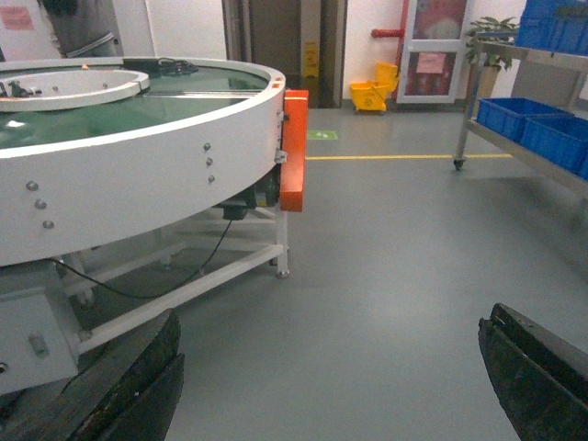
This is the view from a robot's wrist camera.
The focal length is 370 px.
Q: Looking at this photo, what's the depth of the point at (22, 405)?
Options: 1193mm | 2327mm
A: 1193mm
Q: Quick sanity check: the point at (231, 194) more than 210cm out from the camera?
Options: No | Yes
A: No
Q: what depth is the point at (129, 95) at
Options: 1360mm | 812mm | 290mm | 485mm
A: 1360mm
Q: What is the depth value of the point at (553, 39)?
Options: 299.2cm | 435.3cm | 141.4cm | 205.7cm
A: 205.7cm
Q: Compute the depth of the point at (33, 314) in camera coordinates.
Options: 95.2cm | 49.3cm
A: 95.2cm
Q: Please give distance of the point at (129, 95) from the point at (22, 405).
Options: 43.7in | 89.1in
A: 43.7in
